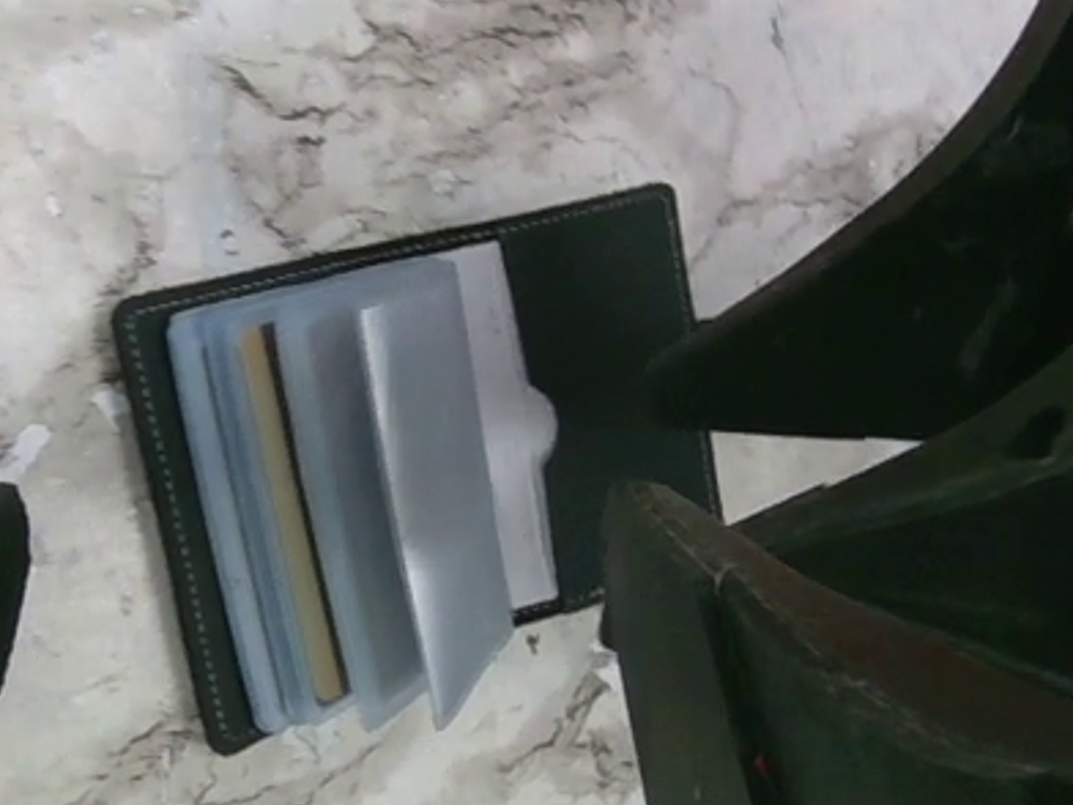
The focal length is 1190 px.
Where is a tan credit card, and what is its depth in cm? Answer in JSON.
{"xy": [261, 365], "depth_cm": 25.7}
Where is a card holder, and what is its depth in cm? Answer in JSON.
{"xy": [589, 250], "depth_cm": 31.3}
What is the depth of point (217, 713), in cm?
26.2
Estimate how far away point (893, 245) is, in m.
0.233
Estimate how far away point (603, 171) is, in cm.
32.6
